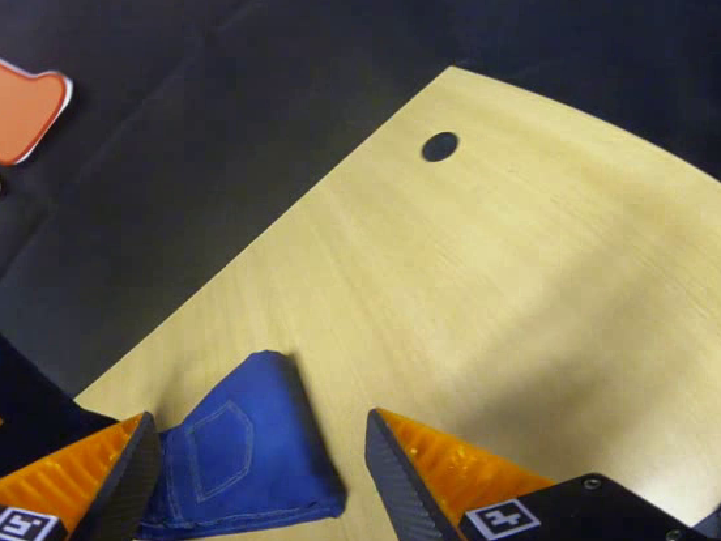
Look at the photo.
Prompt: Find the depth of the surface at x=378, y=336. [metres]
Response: 0.419 m

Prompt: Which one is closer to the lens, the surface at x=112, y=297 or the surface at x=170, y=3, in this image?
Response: the surface at x=170, y=3

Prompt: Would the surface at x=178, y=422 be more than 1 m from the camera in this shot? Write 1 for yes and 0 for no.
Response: 0

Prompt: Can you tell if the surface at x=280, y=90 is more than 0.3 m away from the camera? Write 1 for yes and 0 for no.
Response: 1

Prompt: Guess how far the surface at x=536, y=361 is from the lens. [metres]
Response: 0.312 m

